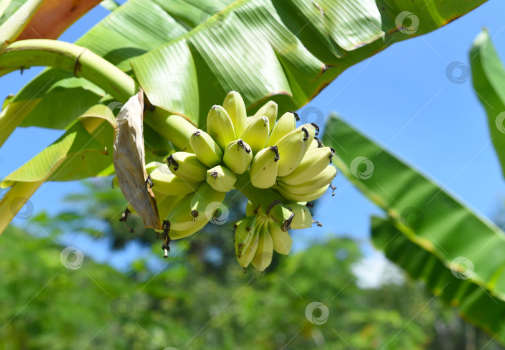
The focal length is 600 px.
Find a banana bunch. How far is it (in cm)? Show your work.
Position in the image: (242, 170)
Edge pixels: (156, 196), (331, 156)
Apparent span = sqrt((331 - 156)^2 + (196 - 156)^2) = 180 px
Real span: about 27.3 cm
Distance from the camera = focal length * real span / apparent span = 600 * 27.3 / 180 = 91.0 cm
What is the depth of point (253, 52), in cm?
111.0
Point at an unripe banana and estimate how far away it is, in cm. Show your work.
Position in the image: (311, 183)
Edge pixels: (275, 188), (336, 173)
Apparent span = sqrt((336 - 275)^2 + (188 - 173)^2) = 63 px
Real span: about 9.8 cm
Distance from the camera = focal length * real span / apparent span = 600 * 9.8 / 63 = 93.3 cm
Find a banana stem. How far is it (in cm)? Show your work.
Position in the image: (254, 191)
Edge pixels: (235, 175), (271, 202)
Apparent span = sqrt((271 - 235)^2 + (202 - 175)^2) = 45 px
Real span: about 6.8 cm
Distance from the camera = focal length * real span / apparent span = 600 * 6.8 / 45 = 90.7 cm
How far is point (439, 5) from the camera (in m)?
1.201
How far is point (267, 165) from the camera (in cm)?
86.2
